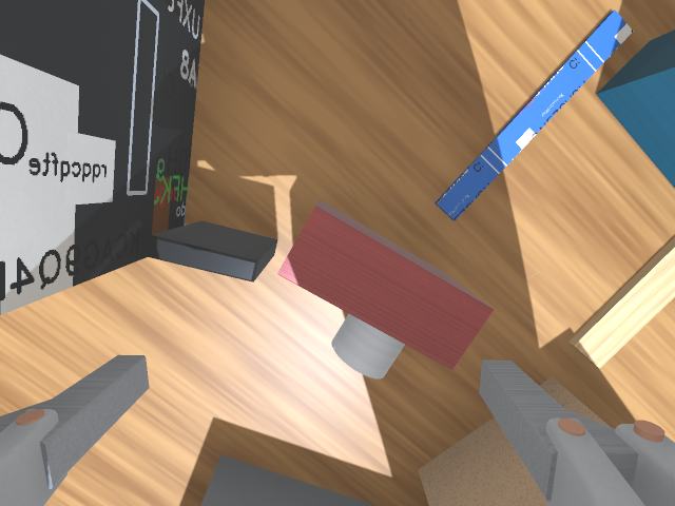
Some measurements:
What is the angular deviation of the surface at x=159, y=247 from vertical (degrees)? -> roughly 90 deg
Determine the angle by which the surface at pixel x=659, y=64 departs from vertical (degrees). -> roughly 0 deg
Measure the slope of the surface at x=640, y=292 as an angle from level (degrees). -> roughly 0 deg
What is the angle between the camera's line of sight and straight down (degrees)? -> roughly 11 deg
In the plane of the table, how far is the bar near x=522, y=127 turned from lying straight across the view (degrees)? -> roughly 48 deg
